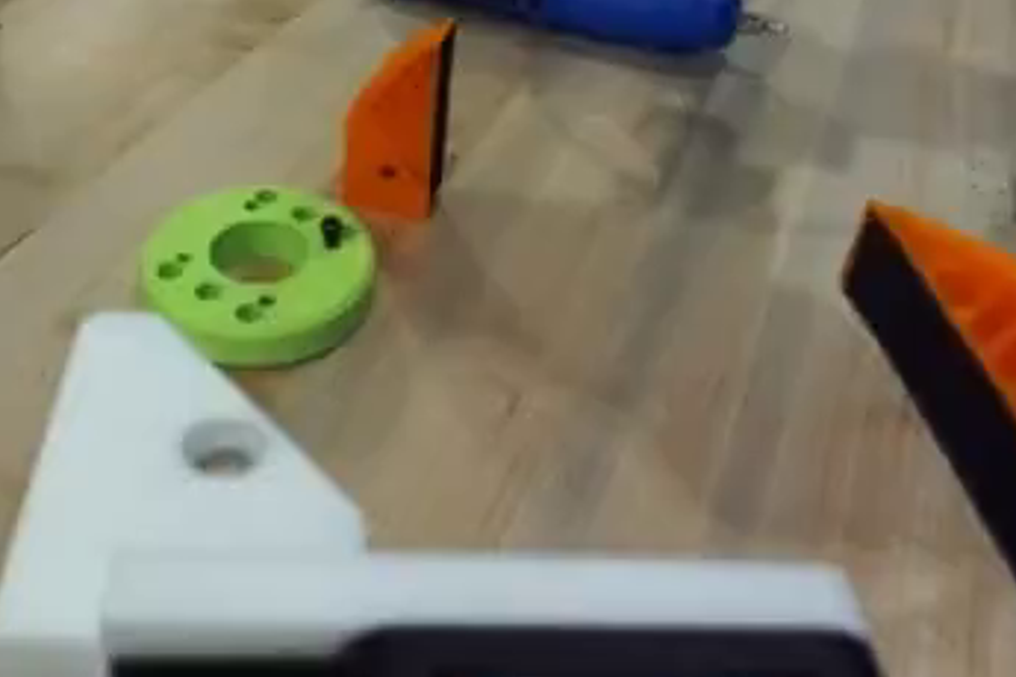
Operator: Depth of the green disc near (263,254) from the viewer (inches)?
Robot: The camera is separated from the green disc near (263,254) by 16.9 inches.
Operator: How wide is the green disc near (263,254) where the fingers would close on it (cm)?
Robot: The breadth of the green disc near (263,254) is about 8.6 centimetres.
